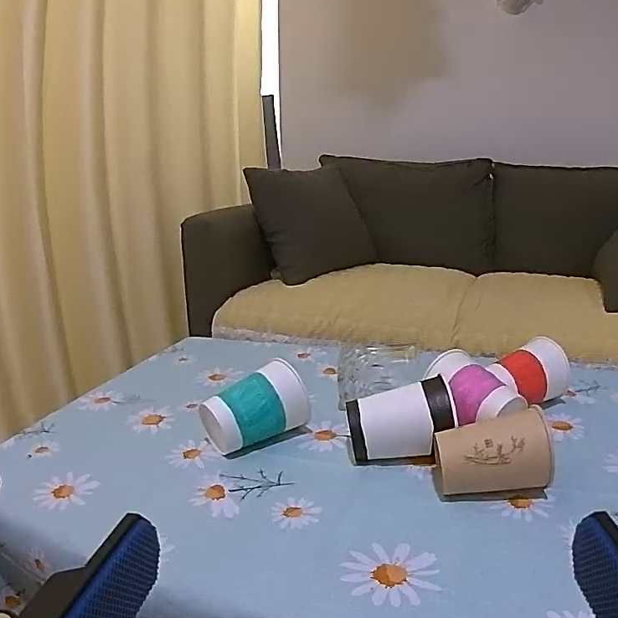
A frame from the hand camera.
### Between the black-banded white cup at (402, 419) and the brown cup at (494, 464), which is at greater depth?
The black-banded white cup is farther.

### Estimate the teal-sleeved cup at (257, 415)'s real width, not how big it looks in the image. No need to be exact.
Around 3in, I'd say.

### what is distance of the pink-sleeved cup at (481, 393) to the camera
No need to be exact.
Around 19in.

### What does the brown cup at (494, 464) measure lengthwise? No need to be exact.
Roughly 4in at its longest.

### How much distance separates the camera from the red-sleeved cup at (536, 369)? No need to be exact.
Estimated at 21in.

